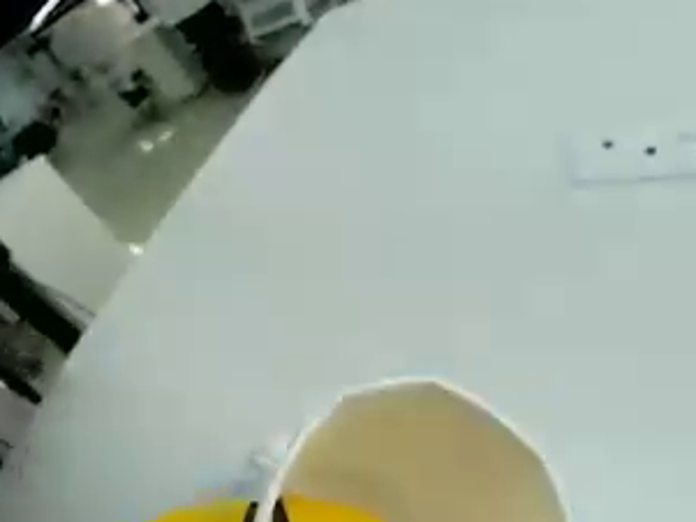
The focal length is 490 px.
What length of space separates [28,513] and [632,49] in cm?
67.0

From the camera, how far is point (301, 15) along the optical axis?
2.420 metres

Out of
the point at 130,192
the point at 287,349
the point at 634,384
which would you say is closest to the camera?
the point at 634,384

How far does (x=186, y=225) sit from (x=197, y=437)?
0.285m

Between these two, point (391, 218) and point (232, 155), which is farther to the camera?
point (232, 155)

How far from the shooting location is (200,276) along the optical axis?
0.433 meters

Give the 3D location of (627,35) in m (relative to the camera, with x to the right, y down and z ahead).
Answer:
(0.285, -0.214, 0.386)

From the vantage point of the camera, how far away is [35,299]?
0.506 meters

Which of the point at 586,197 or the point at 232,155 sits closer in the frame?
the point at 586,197

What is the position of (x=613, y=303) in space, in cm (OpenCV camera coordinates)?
(14.4, 2.2, 23.4)

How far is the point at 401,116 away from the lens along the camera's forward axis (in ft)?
1.532

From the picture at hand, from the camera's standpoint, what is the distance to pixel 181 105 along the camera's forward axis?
370.6cm

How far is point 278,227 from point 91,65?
4.942 metres

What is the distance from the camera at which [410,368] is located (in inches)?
10.55

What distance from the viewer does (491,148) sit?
1.207 ft

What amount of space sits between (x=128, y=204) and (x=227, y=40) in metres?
1.201

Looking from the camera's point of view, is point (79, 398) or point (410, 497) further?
point (79, 398)

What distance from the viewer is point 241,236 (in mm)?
447

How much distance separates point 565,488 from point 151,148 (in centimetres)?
358.2

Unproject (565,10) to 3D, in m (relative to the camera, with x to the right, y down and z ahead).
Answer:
(0.264, -0.282, 0.473)

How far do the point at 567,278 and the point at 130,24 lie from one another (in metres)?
5.119

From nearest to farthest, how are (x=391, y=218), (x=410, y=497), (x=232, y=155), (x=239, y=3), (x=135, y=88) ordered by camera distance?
(x=410, y=497), (x=391, y=218), (x=232, y=155), (x=239, y=3), (x=135, y=88)

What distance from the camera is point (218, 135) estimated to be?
2774 millimetres
